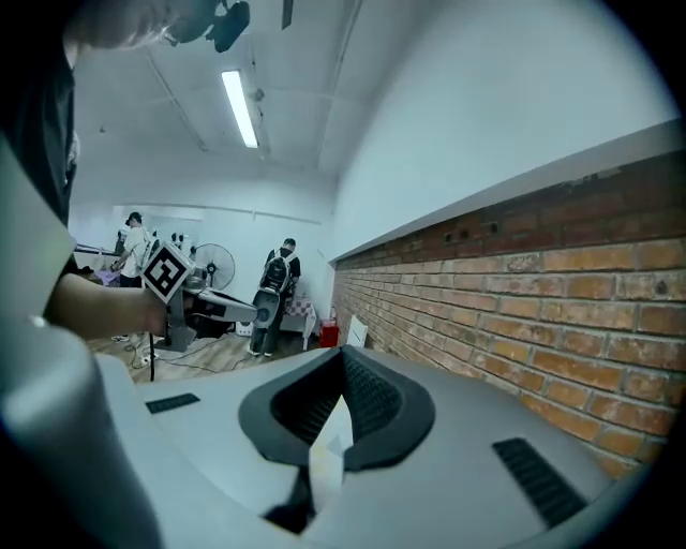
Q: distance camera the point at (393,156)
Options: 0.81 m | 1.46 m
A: 0.81 m
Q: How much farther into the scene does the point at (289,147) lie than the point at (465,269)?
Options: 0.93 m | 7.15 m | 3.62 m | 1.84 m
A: 1.84 m
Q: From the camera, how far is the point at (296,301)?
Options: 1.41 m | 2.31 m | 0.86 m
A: 2.31 m
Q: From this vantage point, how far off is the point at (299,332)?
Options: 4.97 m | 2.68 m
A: 2.68 m
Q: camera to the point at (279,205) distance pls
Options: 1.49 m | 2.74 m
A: 2.74 m
